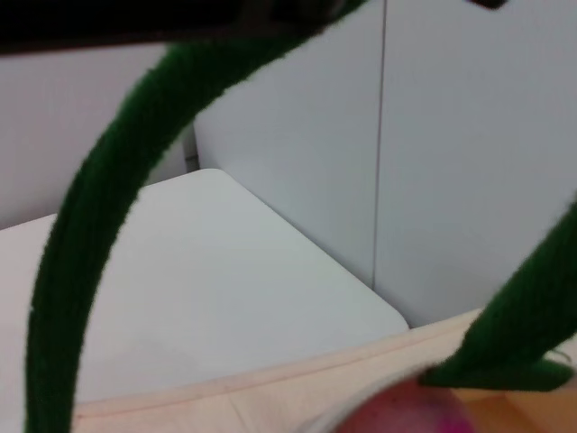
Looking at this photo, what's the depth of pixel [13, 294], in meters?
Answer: About 0.522 m.
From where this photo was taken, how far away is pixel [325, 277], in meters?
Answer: Around 0.515 m.
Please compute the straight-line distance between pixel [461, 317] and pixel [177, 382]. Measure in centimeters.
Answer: I get 22.0 cm.
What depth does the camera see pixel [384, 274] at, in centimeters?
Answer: 48.1 cm.
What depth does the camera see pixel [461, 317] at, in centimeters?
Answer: Roughly 41.2 cm from the viewpoint.
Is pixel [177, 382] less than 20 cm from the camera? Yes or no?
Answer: No
